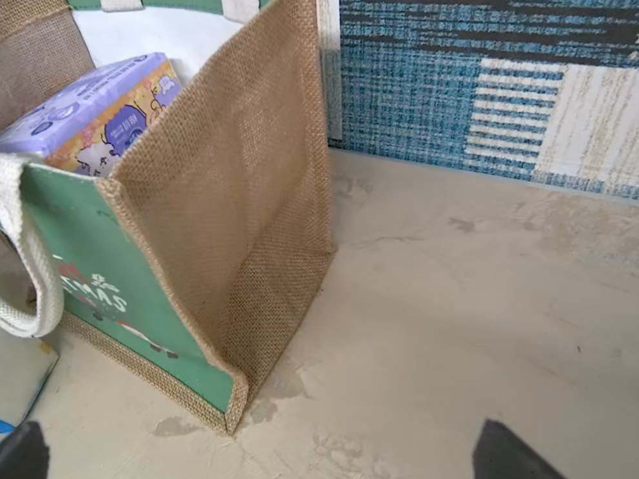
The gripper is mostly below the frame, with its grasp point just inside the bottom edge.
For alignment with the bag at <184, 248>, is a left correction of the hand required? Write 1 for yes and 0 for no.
1
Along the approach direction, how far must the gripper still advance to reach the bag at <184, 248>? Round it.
13 centimeters
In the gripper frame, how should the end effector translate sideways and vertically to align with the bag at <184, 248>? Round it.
left 4 centimeters; down 3 centimeters
